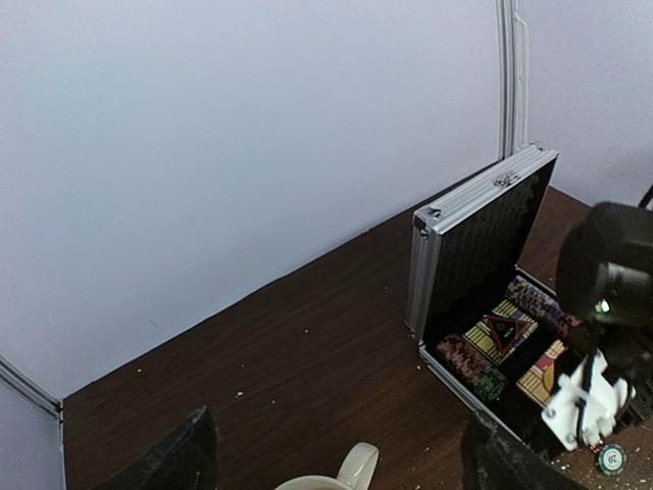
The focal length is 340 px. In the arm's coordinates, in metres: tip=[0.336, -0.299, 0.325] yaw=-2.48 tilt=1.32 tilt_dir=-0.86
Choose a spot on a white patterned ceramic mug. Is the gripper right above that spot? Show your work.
White patterned ceramic mug: at (357, 470)
Where the gripper would land: below the image
Gap right in the image ≈ -0.021 m
Gap up in the image ≈ 0.039 m
Image right, in the arm's axes = (cos(yaw), sin(yaw)) = (cos(-2.48), sin(-2.48)) = (-0.789, -0.614)
Image up, in the arm's axes = (-sin(yaw), cos(yaw)) = (0.614, -0.789)
Move = gap right × image right + gap up × image up = -0.021 × (-0.789, -0.614) + 0.039 × (0.614, -0.789) = (0.041, -0.018) m
Target = tip + move = (0.336, -0.299) + (0.041, -0.018) = (0.377, -0.317) m
Distance to move = √(0.041² + (-0.018)²) = 0.045 m
Lined up (within 0.02 m)? 0.045 ≥ 0.02, so no
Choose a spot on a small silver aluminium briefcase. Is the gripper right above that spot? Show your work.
Small silver aluminium briefcase: at (472, 275)
Where the gripper would land: below the image
Gap right in the image ≈ 0.135 m
Gap up in the image ≈ 0.274 m
Image right, in the arm's axes = (cos(yaw), sin(yaw)) = (cos(-2.48), sin(-2.48)) = (-0.789, -0.614)
Image up, in the arm's axes = (-sin(yaw), cos(yaw)) = (0.614, -0.789)
Move = gap right × image right + gap up × image up = 0.135 × (-0.789, -0.614) + 0.274 × (0.614, -0.789) = (0.062, -0.299) m
Target = tip + move = (0.336, -0.299) + (0.062, -0.299) = (0.398, -0.598) m
Distance to move = √(0.062² + (-0.299)²) = 0.305 m
Lined up (within 0.02 m)? 0.305 ≥ 0.02, so no
